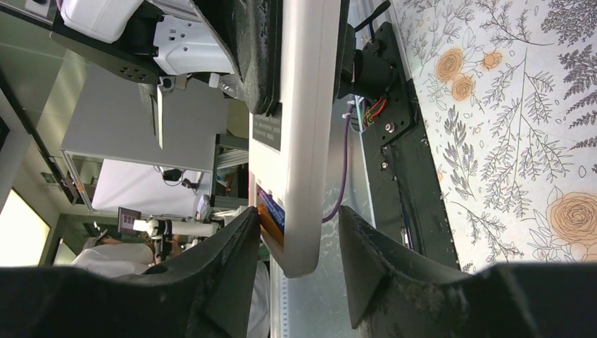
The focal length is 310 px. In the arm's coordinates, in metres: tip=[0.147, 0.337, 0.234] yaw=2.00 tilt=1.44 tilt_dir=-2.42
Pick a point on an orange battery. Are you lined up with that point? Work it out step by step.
Orange battery: pixel (268, 224)
Where the gripper would land if lowered straight down: (562, 239)
Error right in the image ≈ 0.008 m (measured parallel to the ground, though from here the point appears left of the landing spot)
Error up in the image ≈ -0.010 m (measured parallel to the ground, though from here the point appears above the landing spot)
Image right, in the arm's axes = (cos(yaw), sin(yaw)) = (cos(2.00), sin(2.00)) = (-0.416, 0.909)
Image up, in the arm's axes = (-sin(yaw), cos(yaw)) = (-0.909, -0.416)
Move = error right × image right + error up × image up = 0.008 × (-0.416, 0.909) + (-0.010) × (-0.909, -0.416) = (0.006, 0.011) m
Goal = tip + move = (0.147, 0.337) + (0.006, 0.011) = (0.153, 0.348) m
Length of the move = √(0.006² + 0.011²) = 0.013 m
Lined up (within 0.02 m)? 0.013 < 0.02, so yes
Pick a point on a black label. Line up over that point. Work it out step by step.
Black label: pixel (266, 123)
Where the gripper would land if lowered straight down: (562, 239)
Error right in the image ≈ 0.031 m (measured parallel to the ground, though from here the point appears left of the landing spot)
Error up in the image ≈ 0.024 m
Image right, in the arm's axes = (cos(yaw), sin(yaw)) = (cos(2.00), sin(2.00)) = (-0.416, 0.909)
Image up, in the arm's axes = (-sin(yaw), cos(yaw)) = (-0.909, -0.416)
Move = error right × image right + error up × image up = 0.031 × (-0.416, 0.909) + 0.024 × (-0.909, -0.416) = (-0.035, 0.018) m
Goal = tip + move = (0.147, 0.337) + (-0.035, 0.018) = (0.112, 0.355) m
Length of the move = √((-0.035)² + 0.018²) = 0.039 m
Lined up to begin with (within 0.02 m)? 0.039 ≥ 0.02, so no
